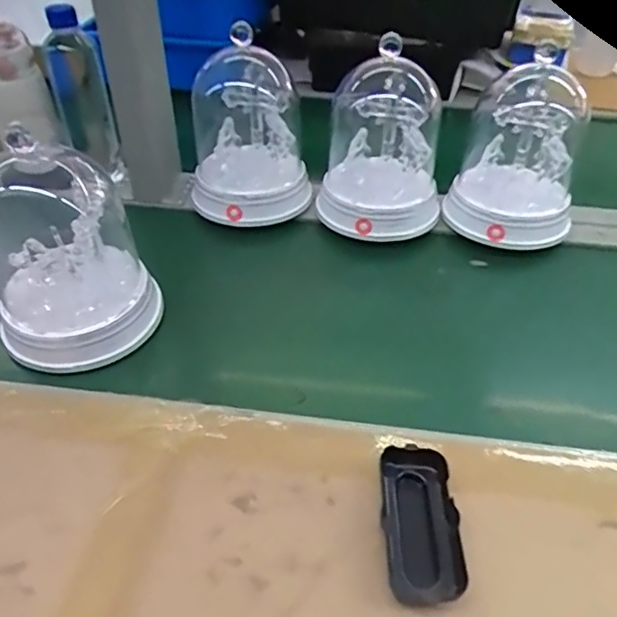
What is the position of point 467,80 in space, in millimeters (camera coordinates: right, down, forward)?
(277, -397, 959)

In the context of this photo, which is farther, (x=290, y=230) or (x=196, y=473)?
(x=290, y=230)

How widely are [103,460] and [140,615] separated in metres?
0.123

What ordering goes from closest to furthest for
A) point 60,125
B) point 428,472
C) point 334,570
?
point 334,570
point 428,472
point 60,125

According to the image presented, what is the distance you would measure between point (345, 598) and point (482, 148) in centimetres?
52.2

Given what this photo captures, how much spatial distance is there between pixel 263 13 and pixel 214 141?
33.9 centimetres

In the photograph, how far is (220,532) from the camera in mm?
397

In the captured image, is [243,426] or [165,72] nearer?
[243,426]

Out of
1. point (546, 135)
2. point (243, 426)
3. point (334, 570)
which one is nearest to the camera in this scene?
point (334, 570)

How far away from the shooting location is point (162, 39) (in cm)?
64.0

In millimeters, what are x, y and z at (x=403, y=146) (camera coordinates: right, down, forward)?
(115, -197, 671)

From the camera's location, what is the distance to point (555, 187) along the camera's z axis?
650mm

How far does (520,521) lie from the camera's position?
39.4 centimetres

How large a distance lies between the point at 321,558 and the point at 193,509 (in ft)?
0.329

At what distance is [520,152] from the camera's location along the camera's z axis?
677 millimetres

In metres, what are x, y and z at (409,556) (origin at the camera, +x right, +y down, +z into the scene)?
(0.069, 0.170, 0.378)

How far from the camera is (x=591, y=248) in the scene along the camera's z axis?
67.2 centimetres

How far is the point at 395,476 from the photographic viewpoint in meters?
0.420

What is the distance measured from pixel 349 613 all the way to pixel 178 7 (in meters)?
0.664

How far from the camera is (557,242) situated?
0.664 metres

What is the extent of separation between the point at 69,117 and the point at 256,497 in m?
0.548

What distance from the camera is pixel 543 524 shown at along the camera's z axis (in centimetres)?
39.6
